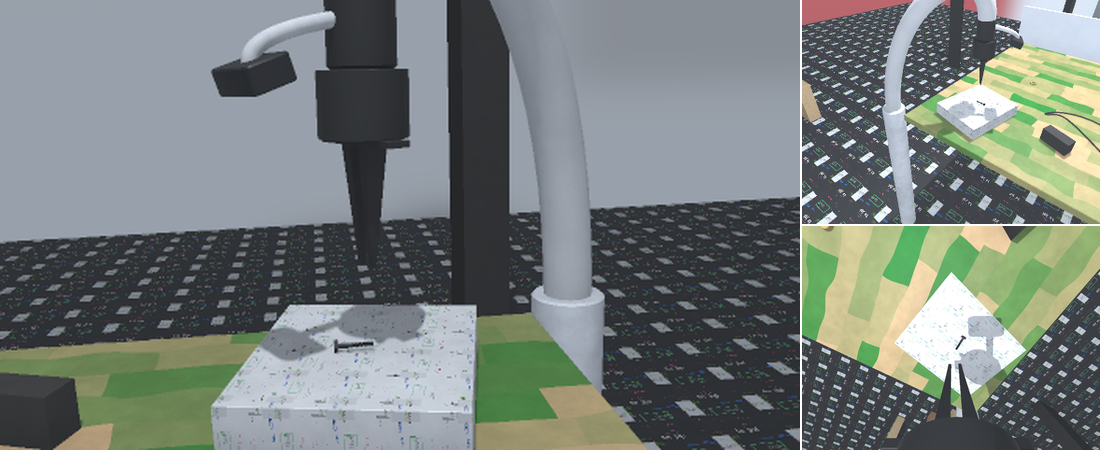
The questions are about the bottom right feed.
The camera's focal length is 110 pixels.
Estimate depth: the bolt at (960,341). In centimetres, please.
That's 25.0 centimetres.

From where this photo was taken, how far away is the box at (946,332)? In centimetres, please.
Estimated at 25.3 centimetres.

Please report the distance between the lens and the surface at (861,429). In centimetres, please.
That's 163.7 centimetres.

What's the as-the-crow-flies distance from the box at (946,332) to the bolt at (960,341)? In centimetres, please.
Straight line: 4.0 centimetres.

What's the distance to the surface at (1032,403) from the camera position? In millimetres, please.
Depth: 1405 millimetres.

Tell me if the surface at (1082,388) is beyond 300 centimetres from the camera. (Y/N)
N.

